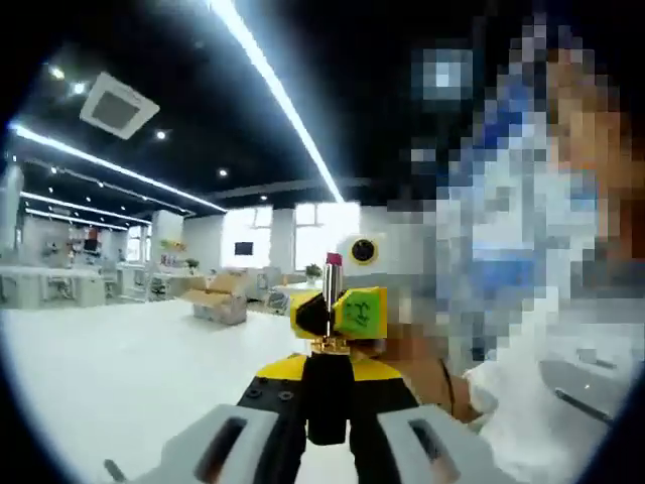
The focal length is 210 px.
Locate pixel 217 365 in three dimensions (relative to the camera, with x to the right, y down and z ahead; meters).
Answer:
(-0.280, 0.282, 0.434)

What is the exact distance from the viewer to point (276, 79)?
56.85 inches

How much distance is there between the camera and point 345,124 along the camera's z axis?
9.086 feet

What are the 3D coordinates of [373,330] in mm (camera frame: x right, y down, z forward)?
(22, 37, 98)

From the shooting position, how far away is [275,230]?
19.754 feet

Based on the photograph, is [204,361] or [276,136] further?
[276,136]

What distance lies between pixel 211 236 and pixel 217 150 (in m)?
3.899

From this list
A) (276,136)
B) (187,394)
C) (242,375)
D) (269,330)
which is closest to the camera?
(187,394)

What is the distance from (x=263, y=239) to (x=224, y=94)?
4.474 m

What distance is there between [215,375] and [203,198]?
6.298 m

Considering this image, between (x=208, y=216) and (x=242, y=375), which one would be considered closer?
(x=242, y=375)

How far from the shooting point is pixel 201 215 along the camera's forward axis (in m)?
6.652

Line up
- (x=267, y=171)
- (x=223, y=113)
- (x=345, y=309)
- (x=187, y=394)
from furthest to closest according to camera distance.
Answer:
(x=267, y=171) > (x=223, y=113) > (x=187, y=394) > (x=345, y=309)

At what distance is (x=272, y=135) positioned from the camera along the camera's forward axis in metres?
3.039

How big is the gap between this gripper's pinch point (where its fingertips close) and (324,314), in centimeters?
3.0

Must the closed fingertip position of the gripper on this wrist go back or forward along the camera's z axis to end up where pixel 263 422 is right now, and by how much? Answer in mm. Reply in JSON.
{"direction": "back", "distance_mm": 69}

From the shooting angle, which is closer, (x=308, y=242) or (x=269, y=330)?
(x=269, y=330)

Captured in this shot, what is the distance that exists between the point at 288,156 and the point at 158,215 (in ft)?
12.243

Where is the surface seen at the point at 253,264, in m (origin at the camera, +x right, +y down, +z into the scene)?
(-2.163, 0.301, 5.955)

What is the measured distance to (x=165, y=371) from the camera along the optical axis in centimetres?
33.1

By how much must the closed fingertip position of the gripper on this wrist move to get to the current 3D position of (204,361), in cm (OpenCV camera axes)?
(-32.2, 23.1, 31.4)

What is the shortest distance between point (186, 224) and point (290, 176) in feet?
16.357

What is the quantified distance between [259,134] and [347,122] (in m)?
1.438

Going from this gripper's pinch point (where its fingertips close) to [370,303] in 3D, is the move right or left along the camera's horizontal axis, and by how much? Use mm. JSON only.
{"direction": "right", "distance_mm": 24}

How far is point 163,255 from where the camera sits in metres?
4.062

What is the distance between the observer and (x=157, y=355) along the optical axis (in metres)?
0.391

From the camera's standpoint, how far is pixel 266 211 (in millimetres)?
6224
